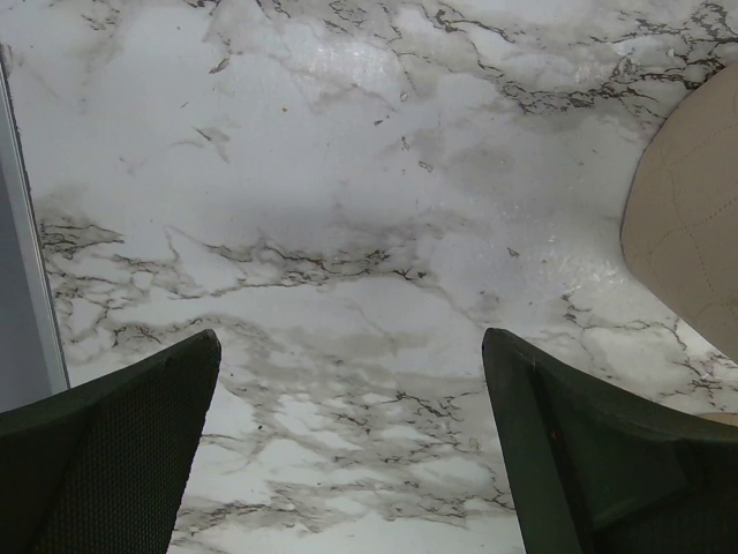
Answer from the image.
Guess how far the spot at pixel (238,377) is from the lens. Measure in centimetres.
23.1 centimetres
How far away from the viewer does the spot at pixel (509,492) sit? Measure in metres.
0.248 metres
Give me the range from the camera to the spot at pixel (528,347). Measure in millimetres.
122 millimetres
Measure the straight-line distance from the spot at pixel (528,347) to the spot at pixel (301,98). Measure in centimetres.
12.9 centimetres
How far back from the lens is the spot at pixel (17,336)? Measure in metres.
0.232 metres
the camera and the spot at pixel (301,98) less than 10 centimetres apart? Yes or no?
no
